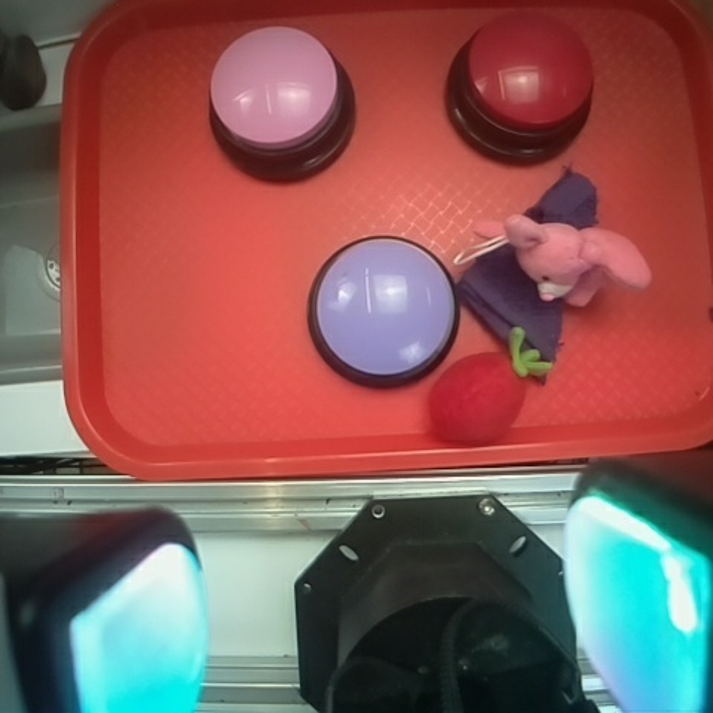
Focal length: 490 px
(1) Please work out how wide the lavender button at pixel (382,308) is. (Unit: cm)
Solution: 7.9
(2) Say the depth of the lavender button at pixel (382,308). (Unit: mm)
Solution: 256
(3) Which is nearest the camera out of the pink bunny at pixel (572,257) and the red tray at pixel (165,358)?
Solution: pink bunny
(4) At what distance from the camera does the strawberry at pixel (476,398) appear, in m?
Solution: 0.248
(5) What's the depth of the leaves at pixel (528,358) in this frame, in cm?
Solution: 25.6
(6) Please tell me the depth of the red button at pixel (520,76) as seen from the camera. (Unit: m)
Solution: 0.268
